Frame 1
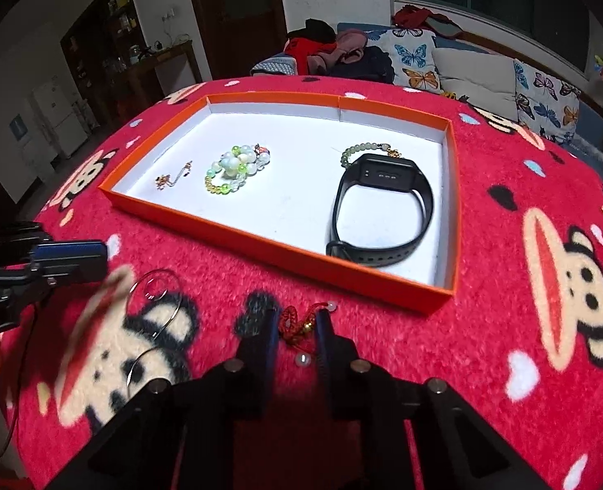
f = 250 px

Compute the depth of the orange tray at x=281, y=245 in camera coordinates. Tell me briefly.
Around 122 mm.
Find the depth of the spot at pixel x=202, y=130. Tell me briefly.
Depth: 275 mm.
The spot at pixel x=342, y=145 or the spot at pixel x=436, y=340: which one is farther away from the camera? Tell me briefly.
The farther one is the spot at pixel x=342, y=145.
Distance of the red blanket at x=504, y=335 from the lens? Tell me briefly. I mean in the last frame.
The camera is 108 mm from the red blanket at x=504, y=335.
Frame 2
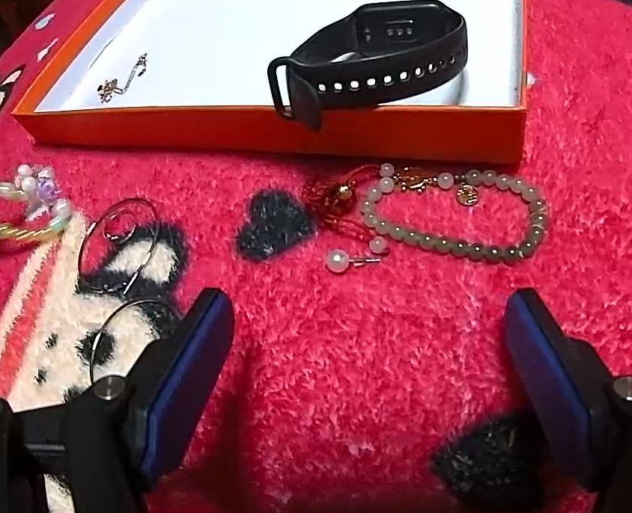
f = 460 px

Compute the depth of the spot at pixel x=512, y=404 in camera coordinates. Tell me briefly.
Close to 119 mm.
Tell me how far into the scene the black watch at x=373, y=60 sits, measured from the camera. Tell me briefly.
134 mm or so.
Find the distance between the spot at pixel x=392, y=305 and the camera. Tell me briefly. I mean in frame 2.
146 mm or so.
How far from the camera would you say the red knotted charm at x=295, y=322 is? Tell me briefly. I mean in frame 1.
Roughly 130 mm from the viewpoint.
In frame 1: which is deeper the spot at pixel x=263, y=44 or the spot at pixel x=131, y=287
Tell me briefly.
The spot at pixel x=263, y=44 is the farther one.
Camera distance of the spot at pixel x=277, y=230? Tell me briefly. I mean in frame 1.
That's 166 mm.
